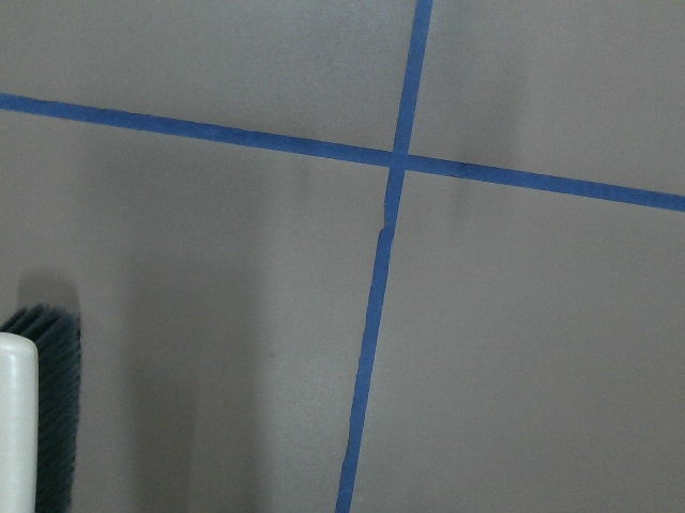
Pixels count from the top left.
From where the picture was taken, the surface at (92,445) is about 334 millimeters away.
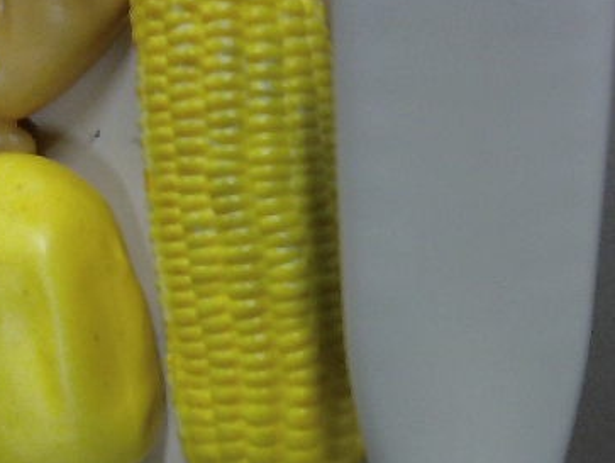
From where the picture was taken, the surface at (75,117) is about 236 millimeters away.
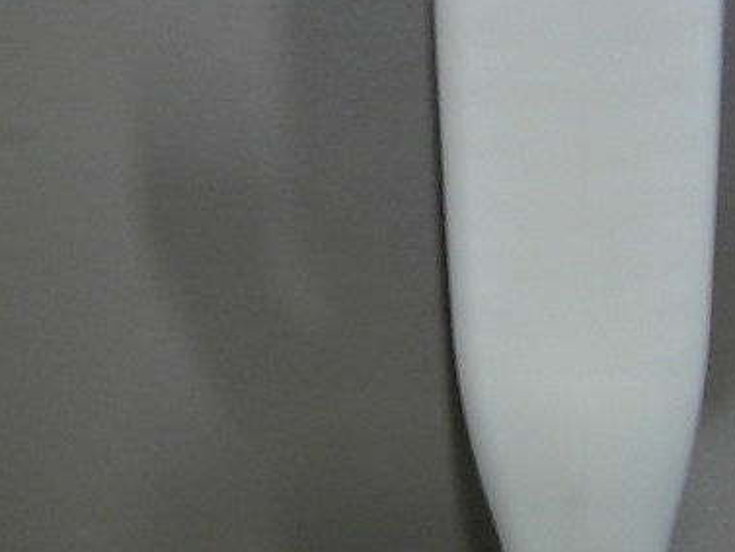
From where the picture was taken, the surface at (353,551) is about 209 millimeters away.
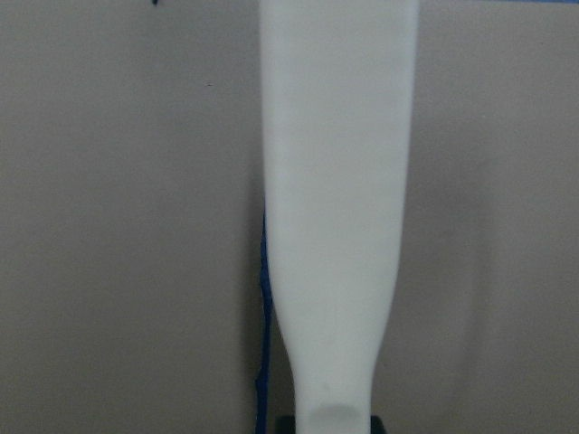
From where the picture was taken, the surface at (215,137) is about 277 millimeters away.
